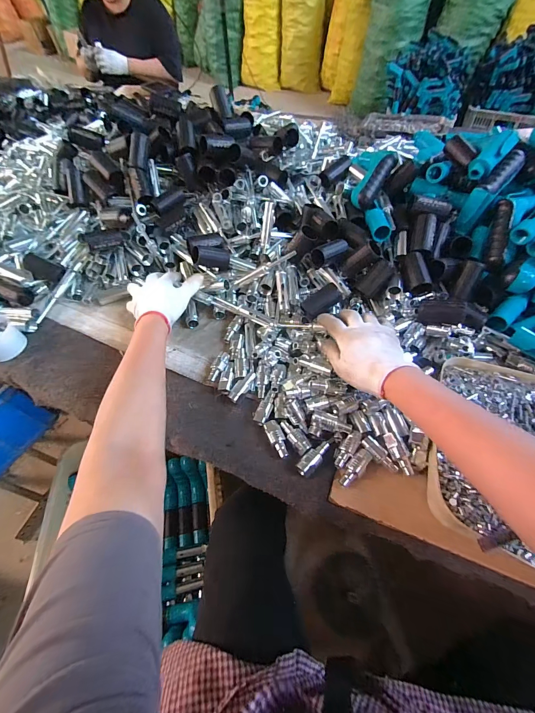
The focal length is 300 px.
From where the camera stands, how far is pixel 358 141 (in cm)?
91.8

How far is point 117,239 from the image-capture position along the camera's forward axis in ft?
1.909

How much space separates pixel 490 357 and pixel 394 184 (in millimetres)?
353

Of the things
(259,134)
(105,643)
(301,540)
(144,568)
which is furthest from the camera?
(301,540)

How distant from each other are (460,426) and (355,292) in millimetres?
297

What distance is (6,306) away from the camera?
57.2 centimetres

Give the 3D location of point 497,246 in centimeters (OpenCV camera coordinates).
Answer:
(37.0, -17.6, 49.0)

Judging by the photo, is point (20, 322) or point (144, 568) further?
point (20, 322)

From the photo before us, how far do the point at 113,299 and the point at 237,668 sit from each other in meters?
0.597

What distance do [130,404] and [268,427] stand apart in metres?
0.178

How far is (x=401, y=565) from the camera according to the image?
78.6 cm

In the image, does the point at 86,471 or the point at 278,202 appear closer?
the point at 86,471

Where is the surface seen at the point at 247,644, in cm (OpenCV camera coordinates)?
(-3.0, 42.8, 45.2)

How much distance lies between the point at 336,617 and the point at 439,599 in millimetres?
266

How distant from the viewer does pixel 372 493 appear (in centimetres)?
37.5

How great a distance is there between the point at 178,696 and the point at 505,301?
701 millimetres

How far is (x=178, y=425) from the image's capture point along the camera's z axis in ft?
1.446

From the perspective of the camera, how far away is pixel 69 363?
0.512 meters

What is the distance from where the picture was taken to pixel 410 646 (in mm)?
726

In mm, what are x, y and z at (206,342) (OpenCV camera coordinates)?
(-105, -24, 523)

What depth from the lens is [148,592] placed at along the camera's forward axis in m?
0.220

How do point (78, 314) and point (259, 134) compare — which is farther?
point (259, 134)

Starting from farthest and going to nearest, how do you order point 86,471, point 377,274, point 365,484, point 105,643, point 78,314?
1. point 78,314
2. point 377,274
3. point 365,484
4. point 86,471
5. point 105,643
